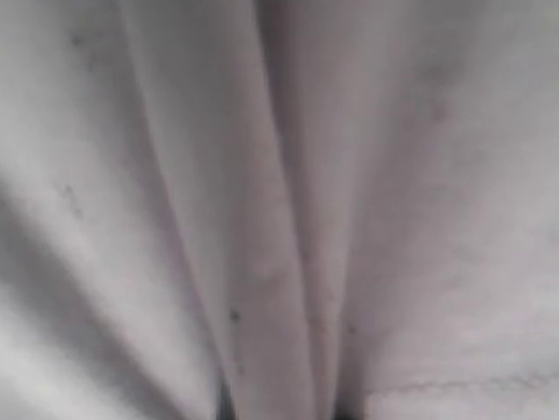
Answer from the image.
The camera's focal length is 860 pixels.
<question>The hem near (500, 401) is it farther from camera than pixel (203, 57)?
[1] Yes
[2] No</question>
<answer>[1]</answer>
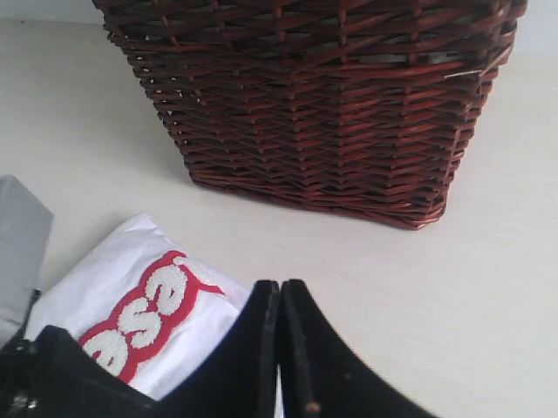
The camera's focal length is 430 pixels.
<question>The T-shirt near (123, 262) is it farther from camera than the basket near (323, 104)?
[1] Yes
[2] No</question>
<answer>[1]</answer>
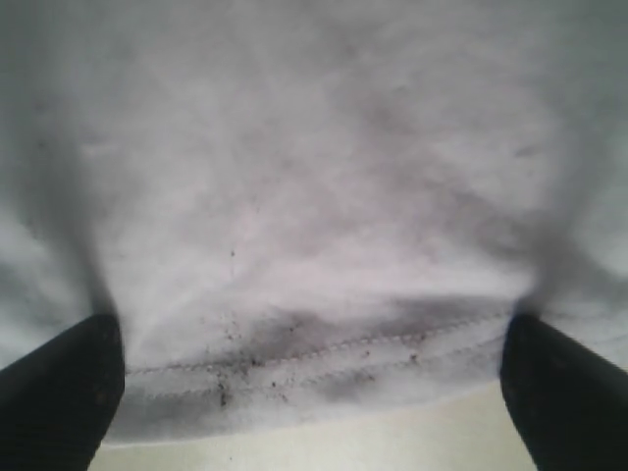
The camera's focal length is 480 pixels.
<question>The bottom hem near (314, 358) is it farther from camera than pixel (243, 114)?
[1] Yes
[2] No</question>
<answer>[1]</answer>
